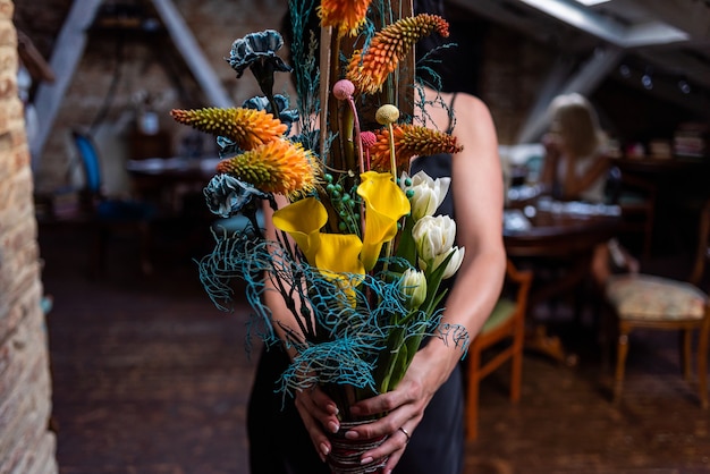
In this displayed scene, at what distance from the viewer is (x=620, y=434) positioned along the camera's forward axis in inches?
109

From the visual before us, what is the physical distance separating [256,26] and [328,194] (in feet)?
21.6

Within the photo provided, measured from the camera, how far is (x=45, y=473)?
6.59 feet

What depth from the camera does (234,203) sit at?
27.4 inches

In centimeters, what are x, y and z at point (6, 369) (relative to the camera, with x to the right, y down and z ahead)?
(-95, 36, 167)

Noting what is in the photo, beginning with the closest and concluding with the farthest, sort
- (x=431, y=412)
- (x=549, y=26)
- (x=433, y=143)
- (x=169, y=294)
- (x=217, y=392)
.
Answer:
1. (x=433, y=143)
2. (x=431, y=412)
3. (x=217, y=392)
4. (x=169, y=294)
5. (x=549, y=26)

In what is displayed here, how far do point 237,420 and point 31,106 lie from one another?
4.35 m

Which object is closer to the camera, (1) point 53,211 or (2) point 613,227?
(2) point 613,227

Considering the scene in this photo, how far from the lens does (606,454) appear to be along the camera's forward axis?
2621mm

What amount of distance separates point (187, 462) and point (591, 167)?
320cm

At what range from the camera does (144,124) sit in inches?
260

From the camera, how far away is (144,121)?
21.6 ft

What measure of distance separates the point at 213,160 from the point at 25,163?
3.96 meters

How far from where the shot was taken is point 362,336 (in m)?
0.78

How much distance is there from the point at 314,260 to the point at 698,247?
5141 millimetres

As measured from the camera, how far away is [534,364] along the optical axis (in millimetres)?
3467

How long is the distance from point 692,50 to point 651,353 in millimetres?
2929

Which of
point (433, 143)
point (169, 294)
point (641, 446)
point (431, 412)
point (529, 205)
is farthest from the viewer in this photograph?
point (169, 294)

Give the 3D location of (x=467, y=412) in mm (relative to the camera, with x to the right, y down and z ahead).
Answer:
(507, 787, 2773)

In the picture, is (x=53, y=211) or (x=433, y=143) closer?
(x=433, y=143)

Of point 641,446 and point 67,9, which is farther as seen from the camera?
point 67,9

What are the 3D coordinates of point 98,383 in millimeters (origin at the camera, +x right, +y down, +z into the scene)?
(-1352, 773, 3250)

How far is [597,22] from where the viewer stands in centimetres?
530
